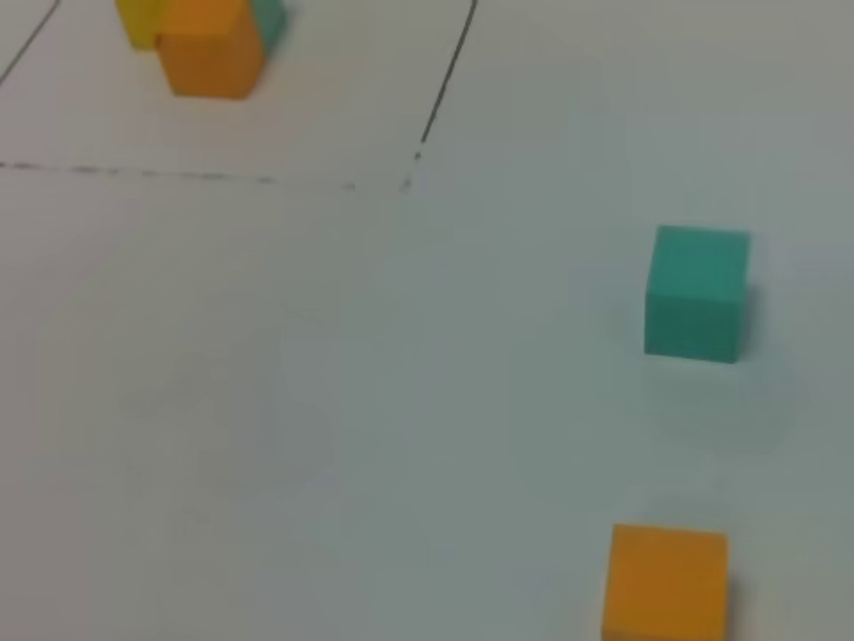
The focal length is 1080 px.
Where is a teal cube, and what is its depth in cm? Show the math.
Location: (696, 293)
Edges: (691, 358), (703, 230)
Span in the image = √((703 - 691)² + (358 - 230)²) = 129 px
Physical span ≈ 5.4 cm
Distance from the camera = focal length · physical span / span in the image = 1080 · 5.4 / 129 = 45.2 cm
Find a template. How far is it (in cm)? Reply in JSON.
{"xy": [205, 36], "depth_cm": 55.6}
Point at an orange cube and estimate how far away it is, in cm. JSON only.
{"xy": [666, 606], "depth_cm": 35.6}
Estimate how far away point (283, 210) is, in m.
0.53
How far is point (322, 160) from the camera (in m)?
0.55
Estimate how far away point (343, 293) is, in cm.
49.2
